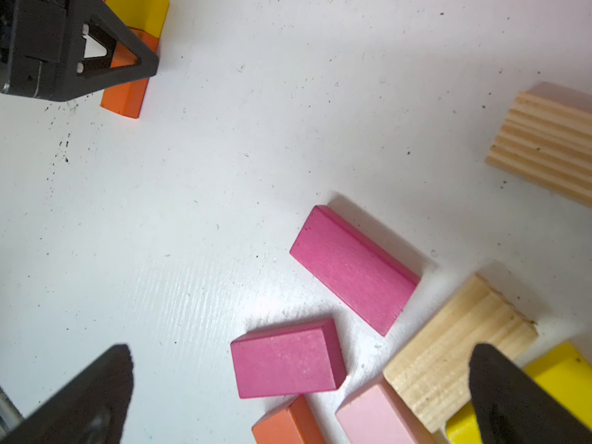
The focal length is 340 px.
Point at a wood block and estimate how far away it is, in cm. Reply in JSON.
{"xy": [426, 372], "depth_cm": 14.8}
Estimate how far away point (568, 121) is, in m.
0.133
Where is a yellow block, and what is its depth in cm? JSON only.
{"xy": [560, 372], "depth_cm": 12.8}
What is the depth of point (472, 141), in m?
0.160
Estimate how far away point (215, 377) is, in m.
0.211
